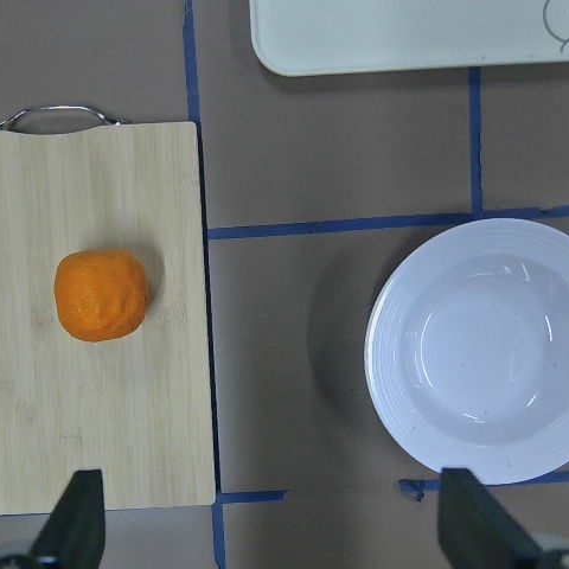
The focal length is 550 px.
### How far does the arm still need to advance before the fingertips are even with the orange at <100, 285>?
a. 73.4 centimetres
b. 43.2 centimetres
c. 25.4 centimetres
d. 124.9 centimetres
c.

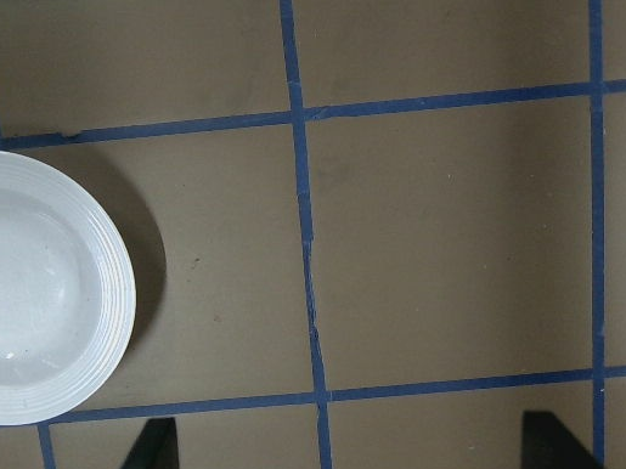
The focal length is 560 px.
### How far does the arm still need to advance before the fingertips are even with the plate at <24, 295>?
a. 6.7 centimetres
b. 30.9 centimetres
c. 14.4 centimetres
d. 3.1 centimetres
b.

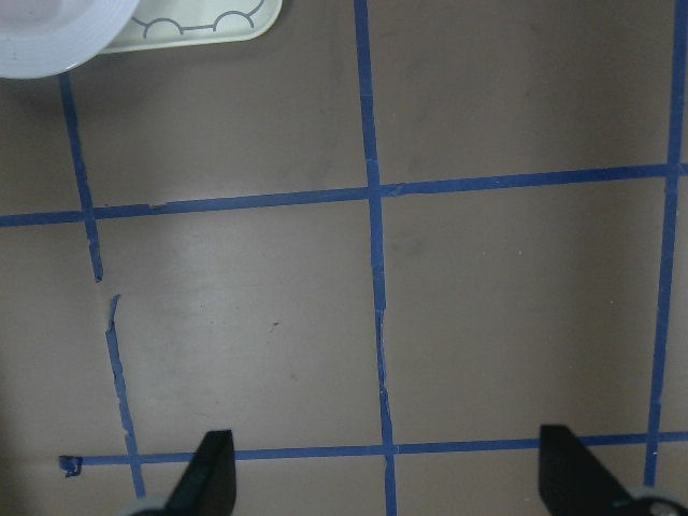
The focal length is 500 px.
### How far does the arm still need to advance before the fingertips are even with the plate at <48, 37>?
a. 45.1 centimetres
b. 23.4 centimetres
b.

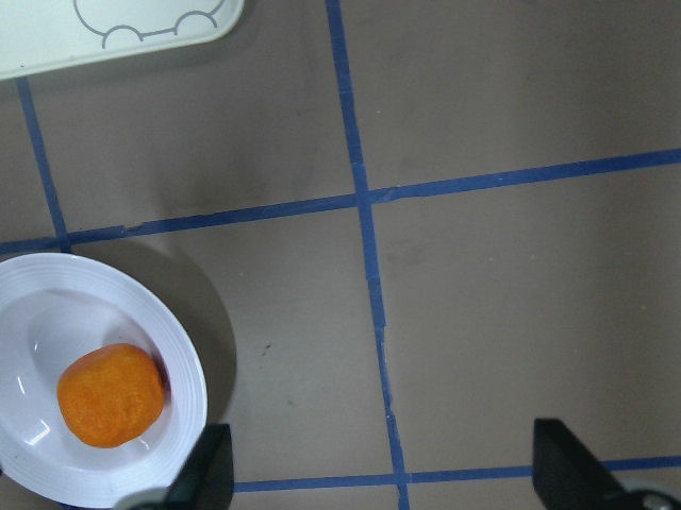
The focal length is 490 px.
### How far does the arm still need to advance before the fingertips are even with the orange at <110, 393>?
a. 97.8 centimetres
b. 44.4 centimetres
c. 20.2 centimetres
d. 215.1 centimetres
c.

